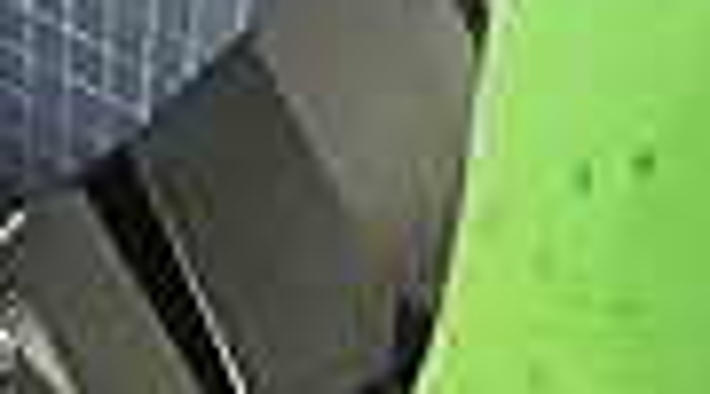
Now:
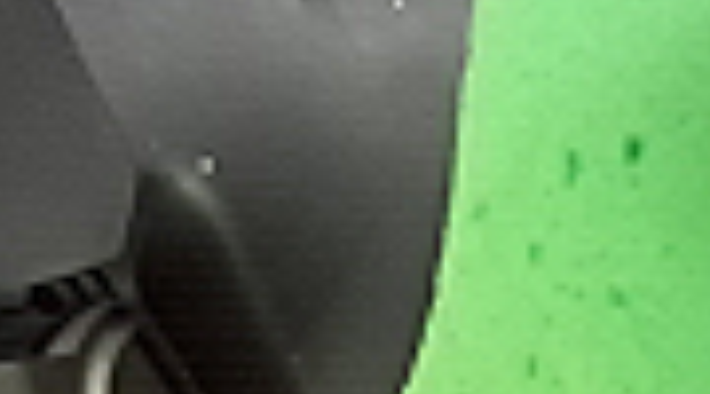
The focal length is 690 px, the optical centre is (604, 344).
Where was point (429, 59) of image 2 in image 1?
hidden
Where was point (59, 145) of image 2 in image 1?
[333, 288]
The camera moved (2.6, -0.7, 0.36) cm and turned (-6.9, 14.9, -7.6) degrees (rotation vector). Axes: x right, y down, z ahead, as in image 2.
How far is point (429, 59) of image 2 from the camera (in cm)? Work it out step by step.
Same point in image 1: hidden, so can't triangulate
Depth ≈ 35.2 cm
